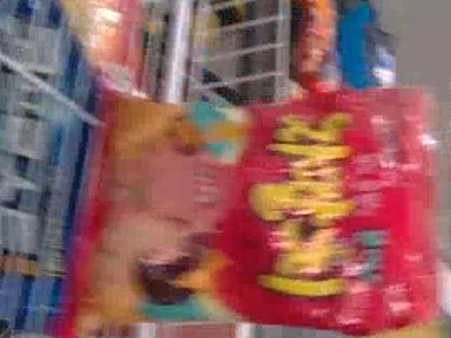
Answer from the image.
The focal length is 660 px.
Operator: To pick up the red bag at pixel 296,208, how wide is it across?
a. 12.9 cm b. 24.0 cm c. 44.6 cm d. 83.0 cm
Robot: a
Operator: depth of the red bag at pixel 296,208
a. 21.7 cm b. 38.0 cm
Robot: b
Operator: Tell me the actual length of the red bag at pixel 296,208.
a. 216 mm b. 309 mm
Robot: a
